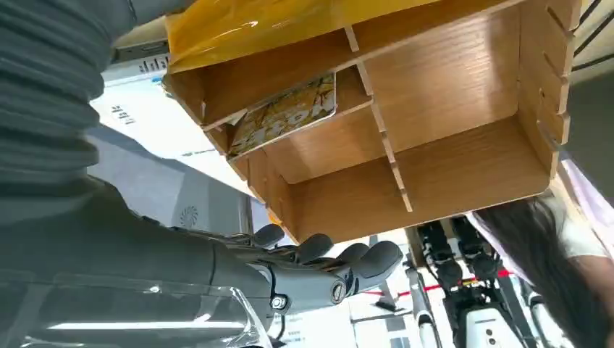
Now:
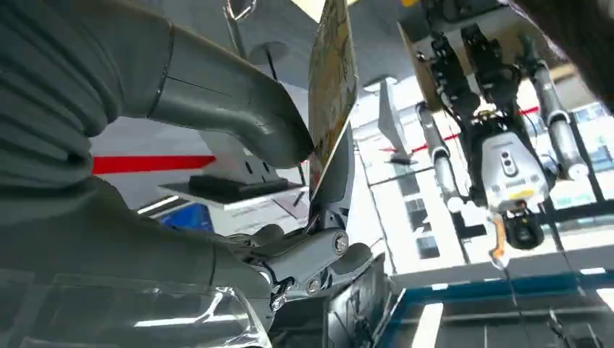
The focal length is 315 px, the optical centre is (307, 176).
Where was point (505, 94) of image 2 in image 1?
[486, 271]
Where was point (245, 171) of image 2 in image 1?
hidden
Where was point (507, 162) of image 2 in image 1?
[492, 341]
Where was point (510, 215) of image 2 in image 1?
out of view
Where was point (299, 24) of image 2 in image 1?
hidden
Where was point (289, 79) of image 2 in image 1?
hidden
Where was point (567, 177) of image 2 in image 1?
out of view
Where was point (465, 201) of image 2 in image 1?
out of view
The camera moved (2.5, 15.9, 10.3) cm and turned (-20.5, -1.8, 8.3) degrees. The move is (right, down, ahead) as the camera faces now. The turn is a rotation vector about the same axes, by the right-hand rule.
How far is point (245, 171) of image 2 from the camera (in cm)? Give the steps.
In image 1: hidden, so can't triangulate
Depth by eye ~ 108.7 cm
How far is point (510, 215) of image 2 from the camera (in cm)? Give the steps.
In image 1: out of view, so can't triangulate
Depth by eye ~ 162.0 cm
